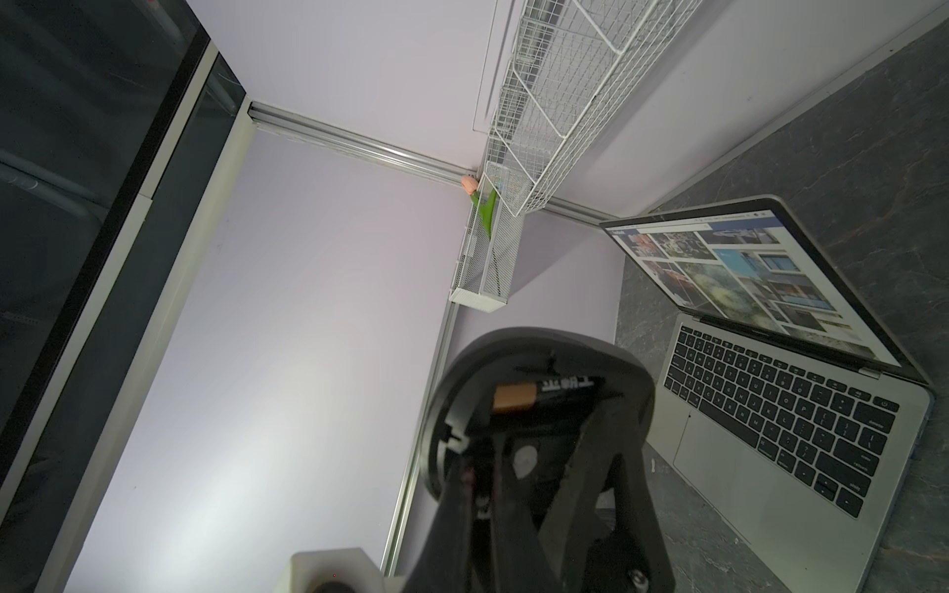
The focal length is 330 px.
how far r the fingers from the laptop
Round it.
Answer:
~44 cm
